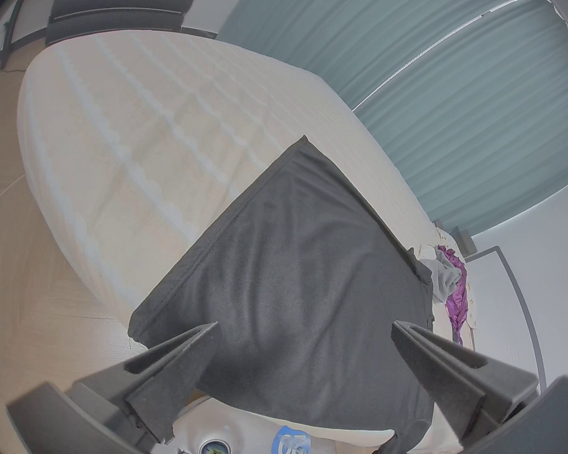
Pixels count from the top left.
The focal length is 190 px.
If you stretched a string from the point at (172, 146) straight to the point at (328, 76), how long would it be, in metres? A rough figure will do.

It's about 1.68 metres.

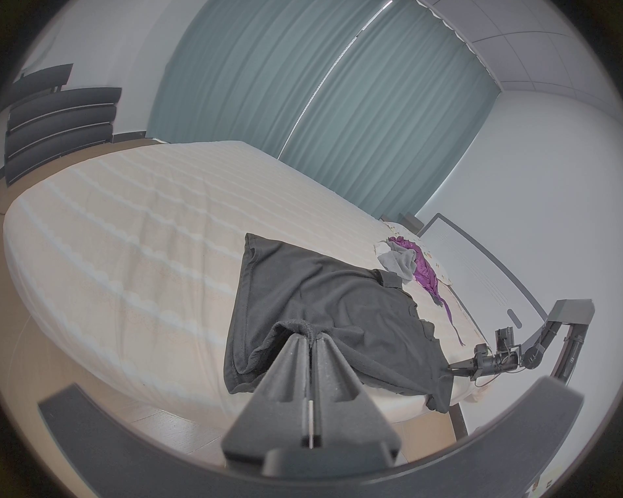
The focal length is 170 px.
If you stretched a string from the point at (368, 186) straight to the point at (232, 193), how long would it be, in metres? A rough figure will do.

It's about 1.59 metres.

